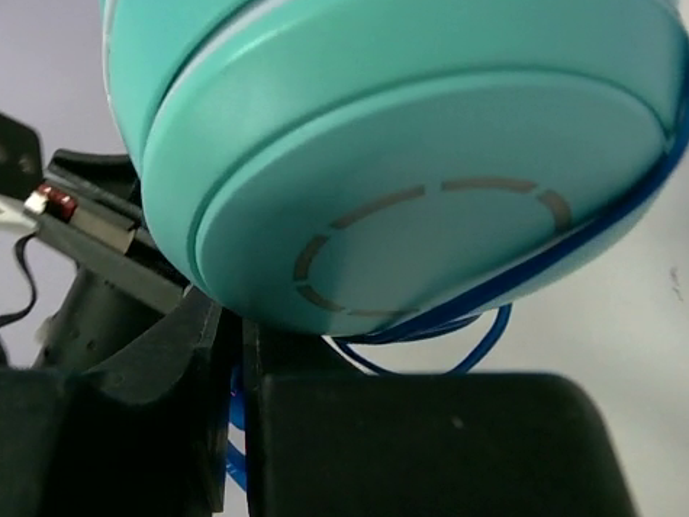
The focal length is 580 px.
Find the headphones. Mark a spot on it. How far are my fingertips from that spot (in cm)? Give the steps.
Where the fingertips would meet: pixel (242, 271), depth ≈ 14.9 cm
Headphones: pixel (396, 66), depth ≈ 6.3 cm
Forward = object depth − fingertip depth = 6.3 − 14.9 = -8.6 cm
Right of the fingertips ≈ 2.0 cm
Down from the fingertips ≈ -3.4 cm
Straight-line distance = √(forward² + right² + down²) = √((-8.6)² + 2.0² + (-3.4)²) = 9.5 cm
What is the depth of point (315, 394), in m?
0.038
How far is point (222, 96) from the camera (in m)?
0.068
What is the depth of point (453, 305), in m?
0.100
